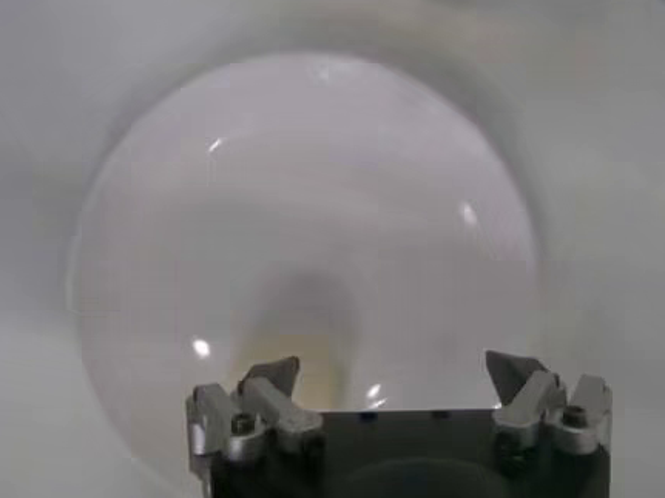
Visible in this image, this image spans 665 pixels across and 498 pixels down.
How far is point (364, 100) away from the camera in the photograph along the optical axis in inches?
14.70

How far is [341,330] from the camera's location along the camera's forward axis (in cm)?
37.8

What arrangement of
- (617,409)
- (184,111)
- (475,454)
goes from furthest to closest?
(617,409)
(184,111)
(475,454)

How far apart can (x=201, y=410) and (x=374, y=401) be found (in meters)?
0.223

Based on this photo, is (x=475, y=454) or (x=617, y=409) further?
(x=617, y=409)

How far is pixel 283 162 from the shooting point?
375mm

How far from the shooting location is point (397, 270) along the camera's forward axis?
1.260 feet

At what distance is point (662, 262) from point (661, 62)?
0.173 meters

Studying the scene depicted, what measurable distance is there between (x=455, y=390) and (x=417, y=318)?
64mm

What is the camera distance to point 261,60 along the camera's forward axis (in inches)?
14.09

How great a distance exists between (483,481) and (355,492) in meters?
0.032

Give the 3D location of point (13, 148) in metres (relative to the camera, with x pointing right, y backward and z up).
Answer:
(-0.214, -0.367, 0.067)

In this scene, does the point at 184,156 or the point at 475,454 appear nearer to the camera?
the point at 475,454

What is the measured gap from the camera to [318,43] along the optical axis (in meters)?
0.388

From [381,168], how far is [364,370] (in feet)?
0.495

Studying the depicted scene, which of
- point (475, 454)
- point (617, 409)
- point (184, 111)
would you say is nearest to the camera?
point (475, 454)

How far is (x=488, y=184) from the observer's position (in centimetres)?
38.0

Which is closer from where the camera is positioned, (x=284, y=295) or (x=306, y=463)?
(x=306, y=463)

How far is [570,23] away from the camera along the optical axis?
0.407 m

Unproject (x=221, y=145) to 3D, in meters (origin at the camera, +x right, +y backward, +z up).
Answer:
(-0.076, -0.365, 0.072)

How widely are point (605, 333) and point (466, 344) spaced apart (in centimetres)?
12.4

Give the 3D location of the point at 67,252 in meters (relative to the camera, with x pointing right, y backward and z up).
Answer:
(-0.180, -0.367, -0.002)

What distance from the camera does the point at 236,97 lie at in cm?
36.0
